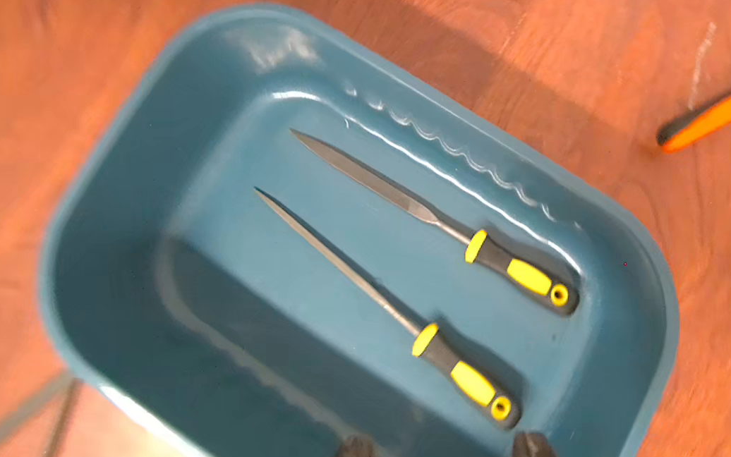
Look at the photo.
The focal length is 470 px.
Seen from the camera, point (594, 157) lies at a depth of 24.4 cm.
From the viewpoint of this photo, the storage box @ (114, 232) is 24.4 cm away.
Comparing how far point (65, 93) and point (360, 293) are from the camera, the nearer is point (360, 293).
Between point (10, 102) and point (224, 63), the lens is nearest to point (224, 63).
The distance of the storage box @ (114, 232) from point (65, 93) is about 9.9 cm.
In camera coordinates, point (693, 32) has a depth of 24.0 cm.
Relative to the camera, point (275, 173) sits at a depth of 26.5 cm.
